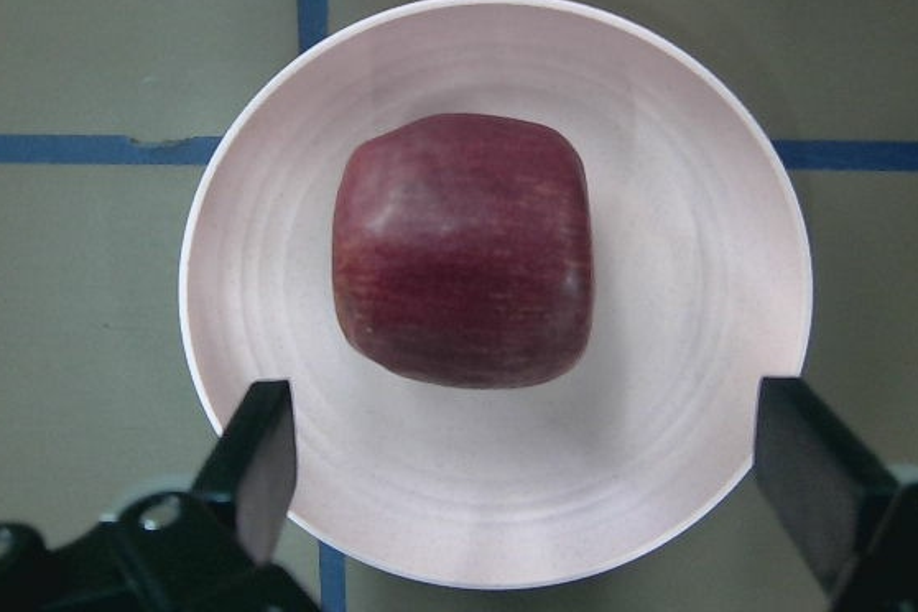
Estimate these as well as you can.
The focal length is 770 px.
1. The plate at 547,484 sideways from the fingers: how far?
Right: 1.5 centimeters.
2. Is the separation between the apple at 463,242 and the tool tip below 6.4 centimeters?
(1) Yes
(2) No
(1) Yes
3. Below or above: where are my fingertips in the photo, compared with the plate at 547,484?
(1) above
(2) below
(1) above
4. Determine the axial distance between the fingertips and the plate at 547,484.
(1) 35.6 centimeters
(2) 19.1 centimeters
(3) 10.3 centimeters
(3) 10.3 centimeters
